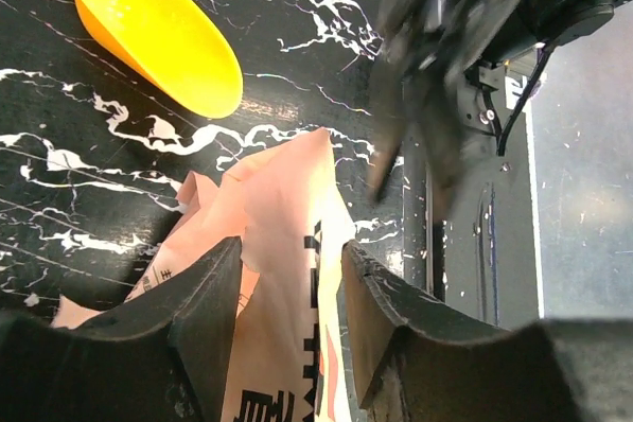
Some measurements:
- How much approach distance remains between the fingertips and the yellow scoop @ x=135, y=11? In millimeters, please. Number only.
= 172
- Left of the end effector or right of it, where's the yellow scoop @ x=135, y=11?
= left
